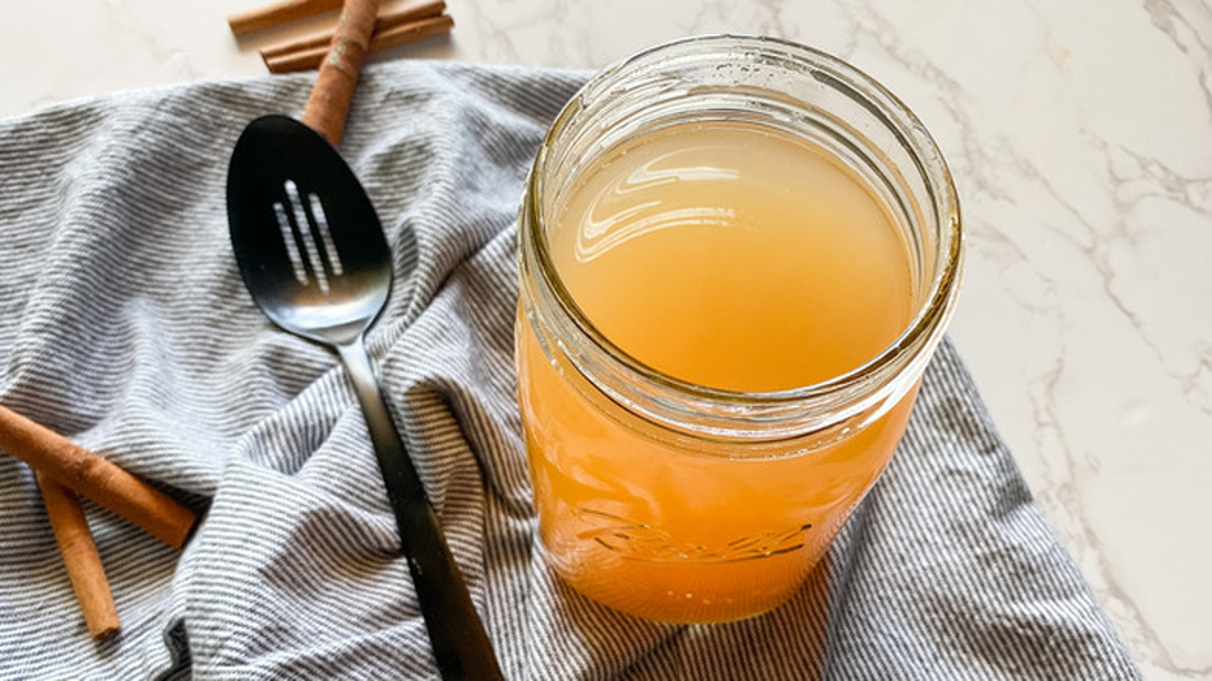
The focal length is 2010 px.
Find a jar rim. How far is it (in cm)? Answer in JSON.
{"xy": [886, 106], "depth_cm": 42.5}
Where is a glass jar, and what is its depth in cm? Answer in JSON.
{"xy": [690, 442], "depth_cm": 40.7}
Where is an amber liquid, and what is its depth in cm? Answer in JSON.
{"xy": [709, 319], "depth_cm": 43.4}
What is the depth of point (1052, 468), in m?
0.549
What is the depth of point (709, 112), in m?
0.449
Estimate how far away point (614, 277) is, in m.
0.436
